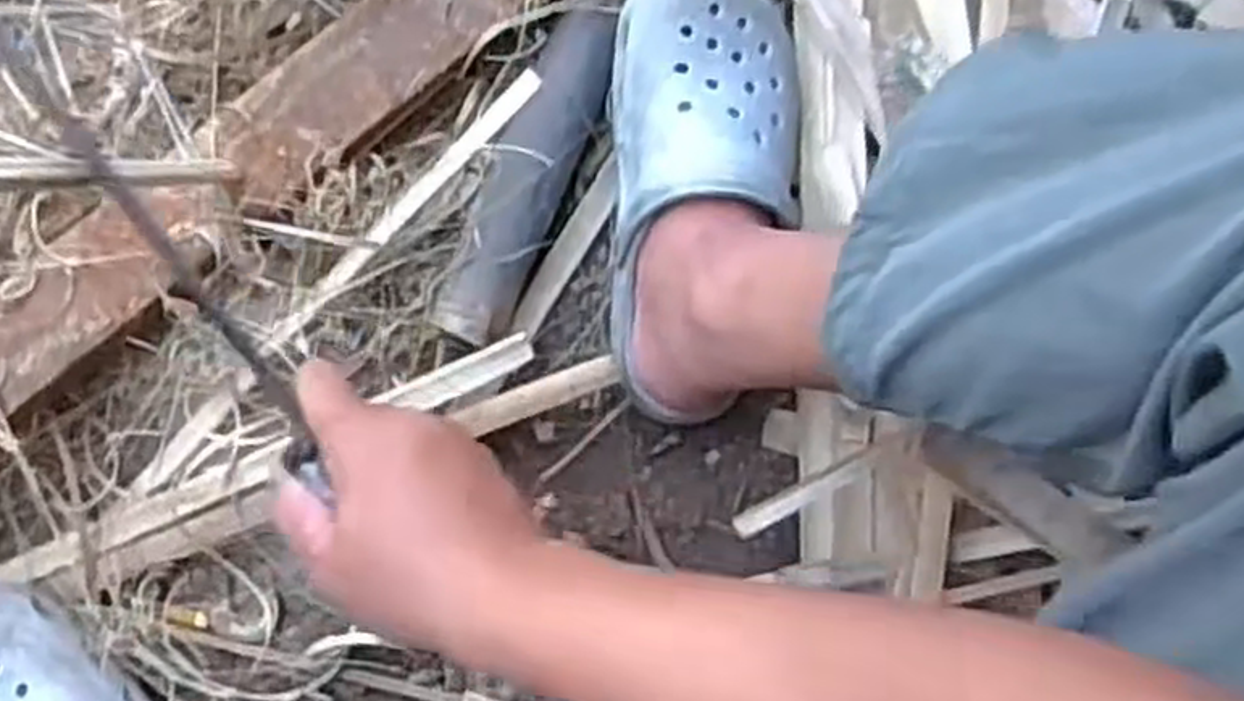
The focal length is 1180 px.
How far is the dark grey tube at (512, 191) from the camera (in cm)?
73.1
